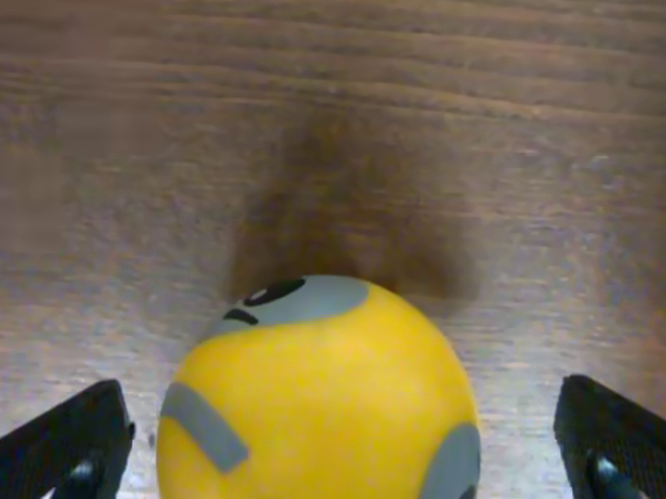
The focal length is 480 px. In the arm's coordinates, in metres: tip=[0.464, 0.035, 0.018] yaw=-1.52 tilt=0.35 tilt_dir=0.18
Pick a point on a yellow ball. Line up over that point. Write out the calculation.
Yellow ball: at (315, 395)
Spot straight below the gripper: (344, 403)
Error right in the picture: about -0.002 m
Error up in the picture: about 0.012 m
Picture right, in the arm's axes = (cos(yaw), sin(yaw)) = (cos(-1.52), sin(-1.52)) = (0.051, -0.999)
Picture up, in the arm's axes = (-sin(yaw), cos(yaw)) = (0.999, 0.051)
Move = error right * picture right + error up * picture up = -0.002 * (0.051, -0.999) + 0.012 * (0.999, 0.051) = (0.012, 0.003) m
Target = tip + move = (0.464, 0.035) + (0.012, 0.003) = (0.476, 0.038) m
Length of the move = sqrt(0.012^2 + 0.003^2) = 0.012 m
Lined up already (within 0.02 m)? 0.012 < 0.02, so yes
